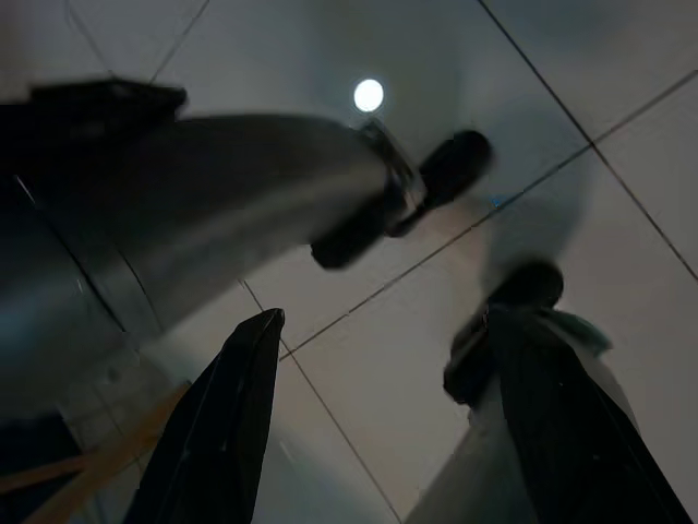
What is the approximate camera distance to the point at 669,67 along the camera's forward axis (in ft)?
1.65

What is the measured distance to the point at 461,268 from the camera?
633 mm

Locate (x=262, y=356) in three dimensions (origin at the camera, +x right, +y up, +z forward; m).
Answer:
(-0.017, -0.020, 0.089)

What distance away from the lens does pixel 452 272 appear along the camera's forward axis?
2.102 feet

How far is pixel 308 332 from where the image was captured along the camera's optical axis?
754mm

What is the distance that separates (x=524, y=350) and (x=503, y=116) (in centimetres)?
55.3

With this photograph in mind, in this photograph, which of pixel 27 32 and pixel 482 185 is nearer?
pixel 482 185

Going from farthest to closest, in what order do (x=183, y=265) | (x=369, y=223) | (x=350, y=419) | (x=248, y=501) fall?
(x=350, y=419), (x=369, y=223), (x=183, y=265), (x=248, y=501)

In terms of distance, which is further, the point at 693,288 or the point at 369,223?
the point at 693,288

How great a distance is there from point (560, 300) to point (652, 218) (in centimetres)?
14.7

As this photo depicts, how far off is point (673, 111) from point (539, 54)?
0.17 m

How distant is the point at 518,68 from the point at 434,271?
29.0 centimetres

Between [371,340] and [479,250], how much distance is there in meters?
0.23

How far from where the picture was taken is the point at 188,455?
0.222ft

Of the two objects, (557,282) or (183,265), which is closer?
(183,265)

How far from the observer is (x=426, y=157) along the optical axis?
62.1cm

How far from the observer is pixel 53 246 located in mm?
134

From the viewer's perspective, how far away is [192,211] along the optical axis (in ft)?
0.55

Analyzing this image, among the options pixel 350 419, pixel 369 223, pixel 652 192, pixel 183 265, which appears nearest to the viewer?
pixel 183 265

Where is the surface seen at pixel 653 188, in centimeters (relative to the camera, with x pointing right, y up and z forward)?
(36.7, 8.1, 52.8)

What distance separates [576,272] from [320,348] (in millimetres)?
413

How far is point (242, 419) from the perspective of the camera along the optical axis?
74 mm

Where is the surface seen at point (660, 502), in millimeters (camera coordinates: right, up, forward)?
(44, -34, 62)
